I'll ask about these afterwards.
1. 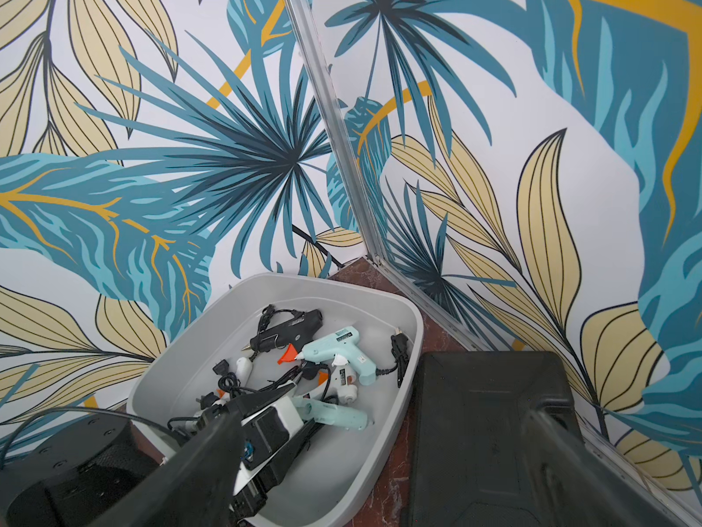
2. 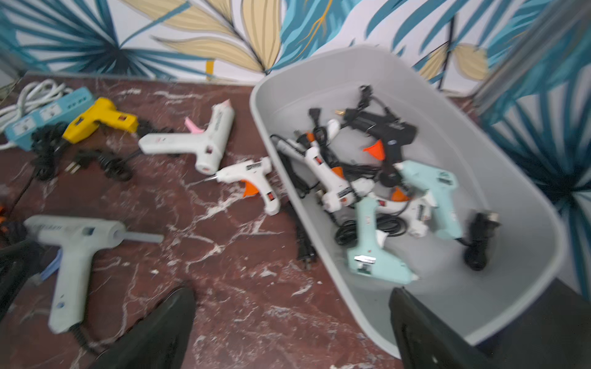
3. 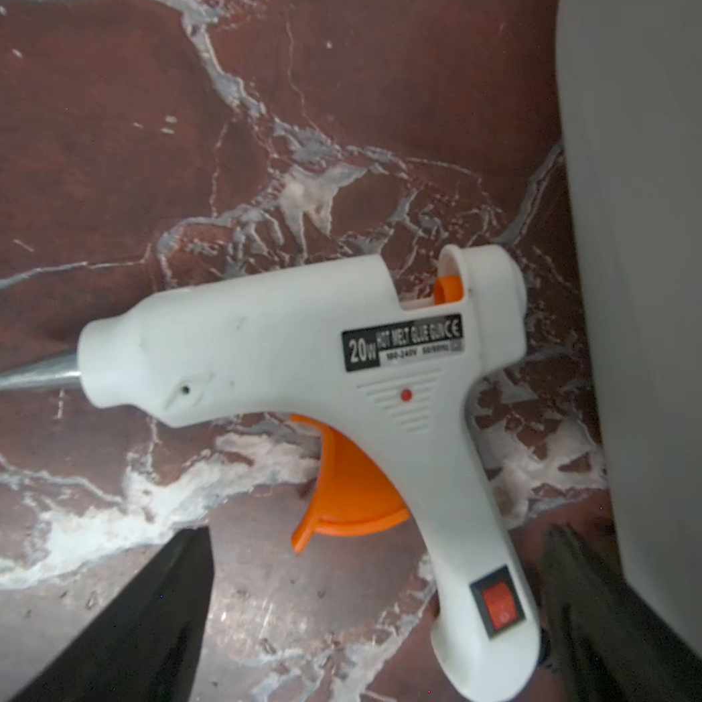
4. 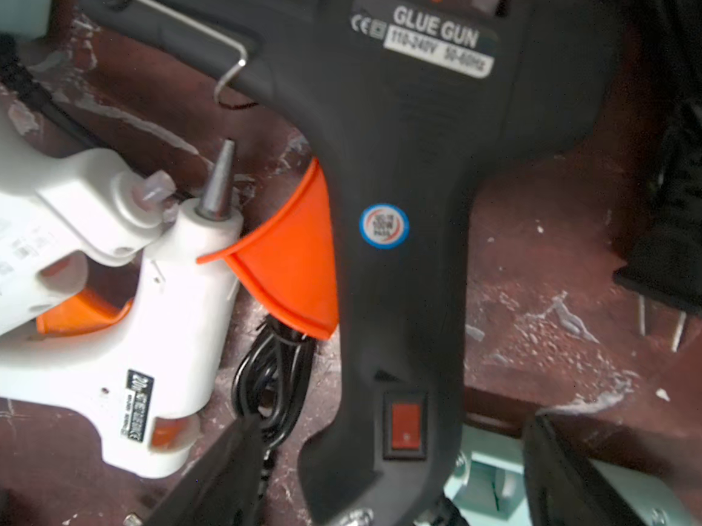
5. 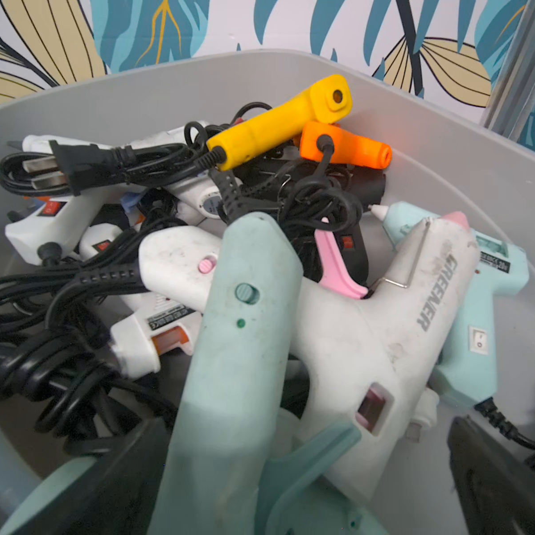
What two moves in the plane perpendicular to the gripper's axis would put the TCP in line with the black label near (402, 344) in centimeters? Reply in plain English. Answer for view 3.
The lateral and vertical move bringing the gripper in line with the black label near (402, 344) is 1 cm right and 3 cm up.
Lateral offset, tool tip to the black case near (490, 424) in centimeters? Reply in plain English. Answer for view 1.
In the left-right direction, the black case near (490, 424) is displaced from the claw by 13 cm right.
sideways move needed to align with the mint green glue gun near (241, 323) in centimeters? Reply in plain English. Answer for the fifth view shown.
The left-right offset of the mint green glue gun near (241, 323) with respect to the end effector is 2 cm left.
